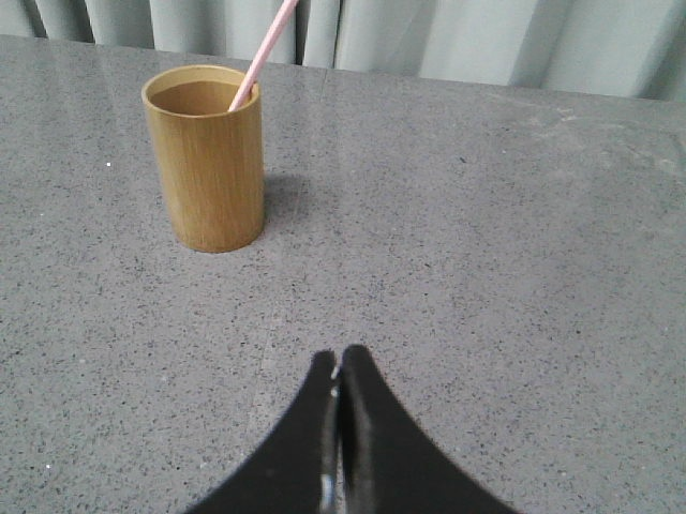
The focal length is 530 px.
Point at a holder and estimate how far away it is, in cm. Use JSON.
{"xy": [211, 161], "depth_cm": 37.5}
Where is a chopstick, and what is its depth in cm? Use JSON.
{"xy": [264, 51], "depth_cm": 38.5}
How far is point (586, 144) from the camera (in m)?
0.611
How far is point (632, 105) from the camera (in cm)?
68.7
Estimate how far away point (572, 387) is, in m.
0.369
